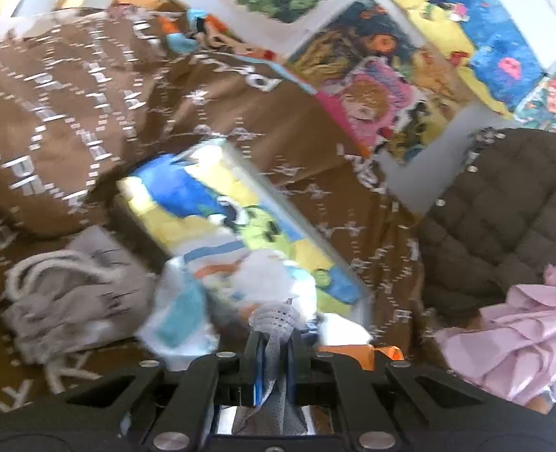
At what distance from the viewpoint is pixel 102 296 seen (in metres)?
0.20

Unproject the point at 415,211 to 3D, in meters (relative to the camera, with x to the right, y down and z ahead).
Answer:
(0.487, -0.058, 1.185)

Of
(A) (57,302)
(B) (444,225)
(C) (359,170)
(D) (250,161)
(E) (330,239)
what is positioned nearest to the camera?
(A) (57,302)

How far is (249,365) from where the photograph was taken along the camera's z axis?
0.10m

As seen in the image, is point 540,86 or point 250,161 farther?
point 540,86

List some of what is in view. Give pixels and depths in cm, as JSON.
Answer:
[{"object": "grey sock", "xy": [274, 322], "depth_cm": 13.5}, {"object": "drawstring pouch", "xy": [74, 294], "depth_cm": 18.6}, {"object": "brown bedspread", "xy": [37, 130], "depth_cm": 22.4}]

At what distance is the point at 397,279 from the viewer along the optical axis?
624 millimetres

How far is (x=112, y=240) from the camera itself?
10.70 inches

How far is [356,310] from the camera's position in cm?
53.2

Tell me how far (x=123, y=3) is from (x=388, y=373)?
821 millimetres

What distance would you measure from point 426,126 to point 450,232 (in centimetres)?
42.1

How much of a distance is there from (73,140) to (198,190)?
20.1cm

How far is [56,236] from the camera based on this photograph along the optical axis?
23.4cm

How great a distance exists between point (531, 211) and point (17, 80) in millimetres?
996

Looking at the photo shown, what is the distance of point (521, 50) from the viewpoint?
3.067ft

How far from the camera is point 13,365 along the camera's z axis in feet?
0.46

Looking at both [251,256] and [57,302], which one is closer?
[57,302]

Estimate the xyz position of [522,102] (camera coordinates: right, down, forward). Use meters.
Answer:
(0.893, -0.477, 1.006)
